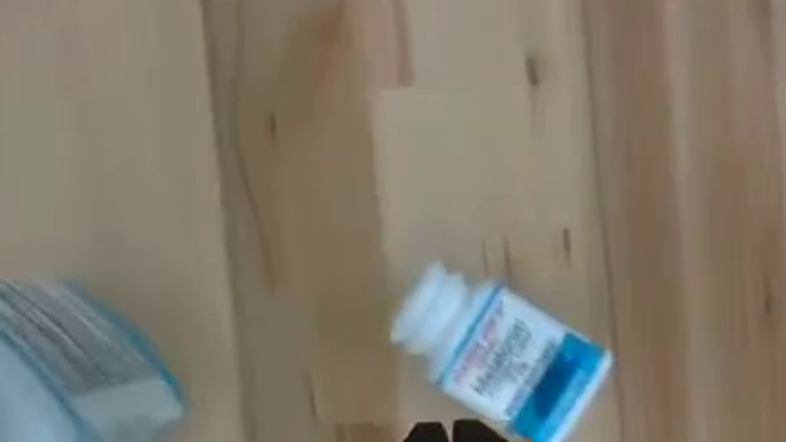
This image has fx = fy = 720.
Check whether the width of the white bottle at <513, 363> is under 10 cm. Return JSON.
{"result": true}
How much distance separates the camera from the white bottle at <513, 363> (cm)? Return JSON.
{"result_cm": 28.5}
What's your best estimate of how long the white bottle at <513, 363> is (cm)? Return JSON.
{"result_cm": 8.4}
